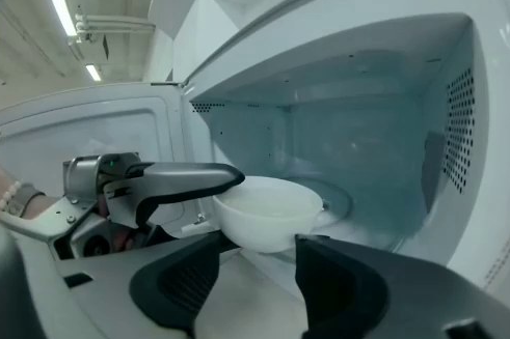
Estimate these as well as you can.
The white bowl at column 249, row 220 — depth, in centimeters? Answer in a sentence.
The camera is separated from the white bowl at column 249, row 220 by 9.9 centimeters.

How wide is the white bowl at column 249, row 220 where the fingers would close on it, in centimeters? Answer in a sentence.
To fit around the white bowl at column 249, row 220, the fingers should spread 7.8 centimeters.

